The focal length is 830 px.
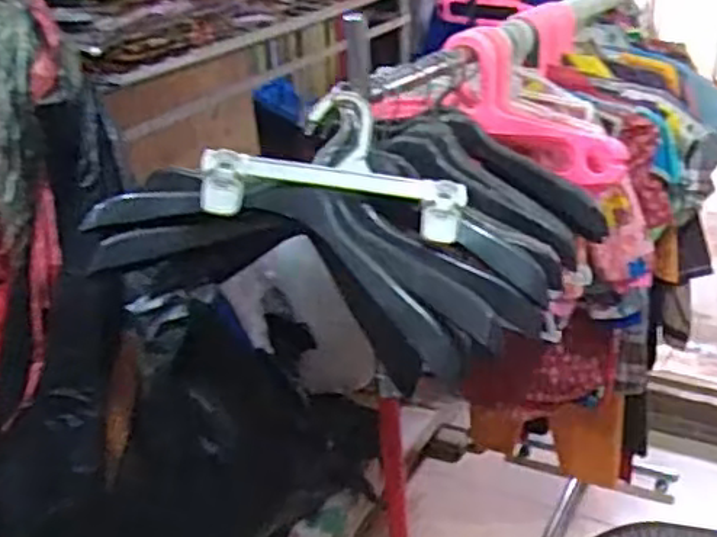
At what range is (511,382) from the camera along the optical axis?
1382mm

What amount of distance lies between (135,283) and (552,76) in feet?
2.260

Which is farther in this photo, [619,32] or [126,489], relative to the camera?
[619,32]

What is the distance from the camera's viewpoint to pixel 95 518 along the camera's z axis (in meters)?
1.058

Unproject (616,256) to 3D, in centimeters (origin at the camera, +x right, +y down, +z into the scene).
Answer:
(36.6, -1.7, 115.9)

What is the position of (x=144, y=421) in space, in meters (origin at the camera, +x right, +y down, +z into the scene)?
(-0.264, 0.189, 1.045)

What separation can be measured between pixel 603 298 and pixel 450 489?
1.050m

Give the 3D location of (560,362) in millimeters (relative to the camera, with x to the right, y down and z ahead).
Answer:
(337, 156, 1367)

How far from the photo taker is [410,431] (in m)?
2.056

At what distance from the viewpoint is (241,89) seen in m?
2.196

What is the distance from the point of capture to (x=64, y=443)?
1032 millimetres

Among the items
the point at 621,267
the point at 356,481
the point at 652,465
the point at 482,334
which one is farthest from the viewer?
the point at 652,465

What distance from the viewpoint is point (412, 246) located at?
813 mm

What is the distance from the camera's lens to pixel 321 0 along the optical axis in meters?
1.663

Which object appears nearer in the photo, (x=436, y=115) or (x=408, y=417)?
(x=436, y=115)

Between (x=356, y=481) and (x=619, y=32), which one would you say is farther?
(x=356, y=481)

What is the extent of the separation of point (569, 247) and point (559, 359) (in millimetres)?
471

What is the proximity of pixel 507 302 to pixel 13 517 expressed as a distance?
2.212 feet

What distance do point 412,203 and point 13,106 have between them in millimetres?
570

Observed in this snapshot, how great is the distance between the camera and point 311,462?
1651mm

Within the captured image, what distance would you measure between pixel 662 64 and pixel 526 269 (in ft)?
2.607

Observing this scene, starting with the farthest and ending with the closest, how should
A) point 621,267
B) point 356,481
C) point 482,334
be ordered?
point 356,481 → point 621,267 → point 482,334

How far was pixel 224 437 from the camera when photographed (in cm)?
107.9
